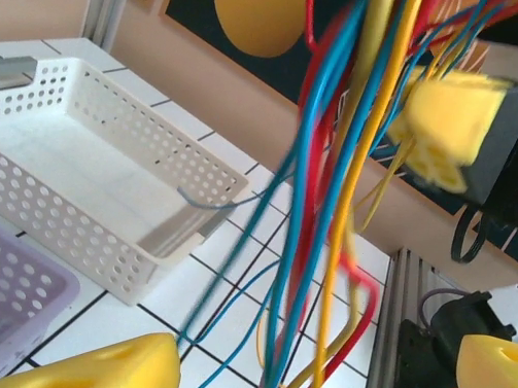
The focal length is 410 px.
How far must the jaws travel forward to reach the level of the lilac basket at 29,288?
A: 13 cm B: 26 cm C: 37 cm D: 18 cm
D

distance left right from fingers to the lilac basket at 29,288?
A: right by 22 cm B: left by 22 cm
B

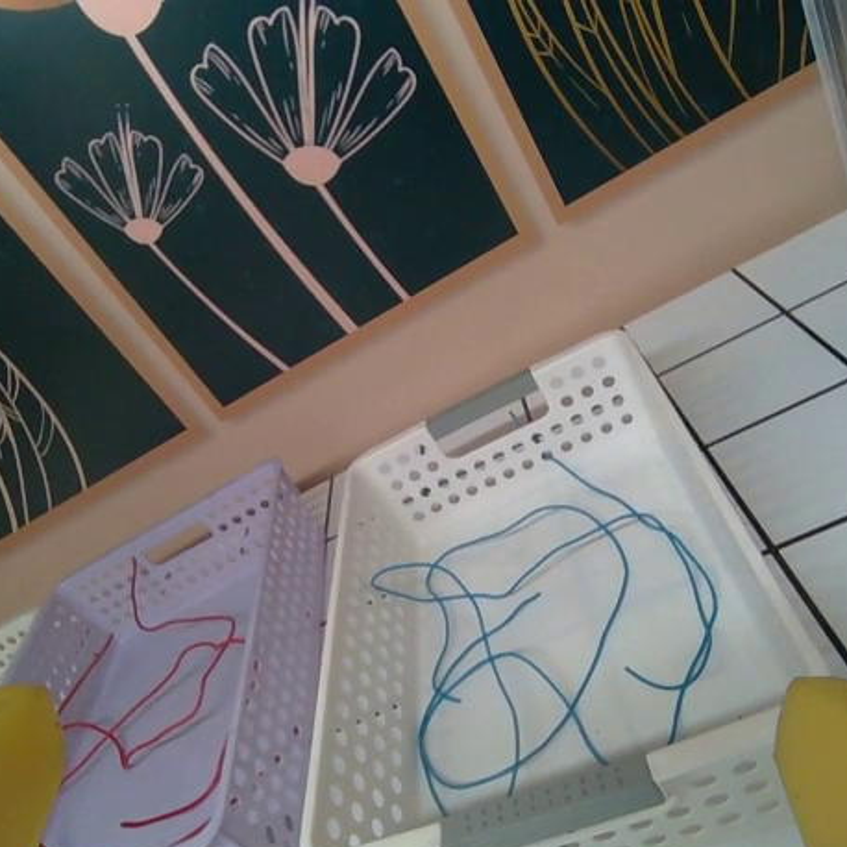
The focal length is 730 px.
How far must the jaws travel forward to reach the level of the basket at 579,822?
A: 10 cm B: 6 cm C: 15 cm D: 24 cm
A

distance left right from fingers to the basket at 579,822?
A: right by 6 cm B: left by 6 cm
A

